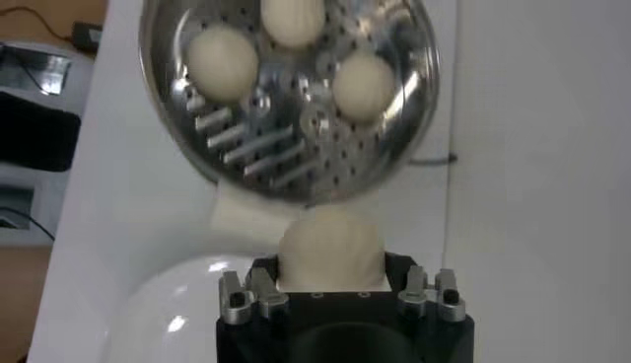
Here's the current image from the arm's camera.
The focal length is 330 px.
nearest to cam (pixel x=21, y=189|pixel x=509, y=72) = Pixel x=509, y=72.
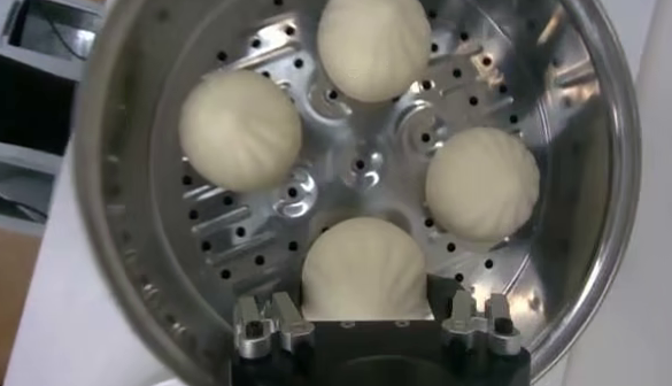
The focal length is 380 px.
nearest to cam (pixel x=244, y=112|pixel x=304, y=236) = Pixel x=244, y=112.
